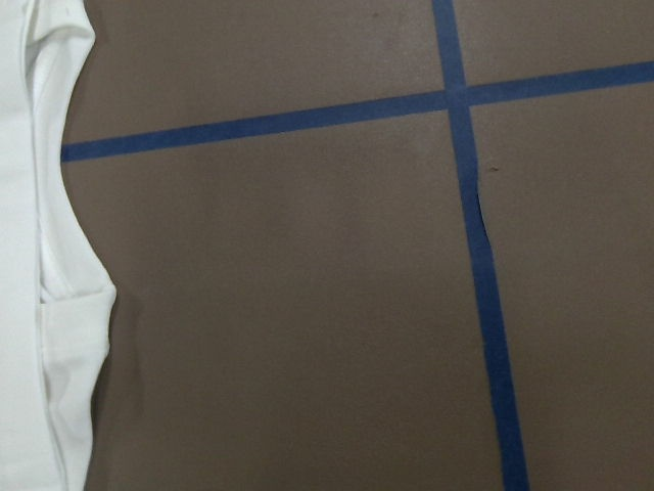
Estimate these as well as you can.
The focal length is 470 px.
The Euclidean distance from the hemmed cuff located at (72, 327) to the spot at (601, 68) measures 27.1 centimetres.
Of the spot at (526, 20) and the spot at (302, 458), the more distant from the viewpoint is the spot at (526, 20).
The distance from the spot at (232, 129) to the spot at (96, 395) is 14.0 centimetres.
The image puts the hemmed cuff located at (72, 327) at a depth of 21.4 centimetres.
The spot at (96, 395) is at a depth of 21.4 centimetres.
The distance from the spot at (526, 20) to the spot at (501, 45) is 1.8 centimetres.
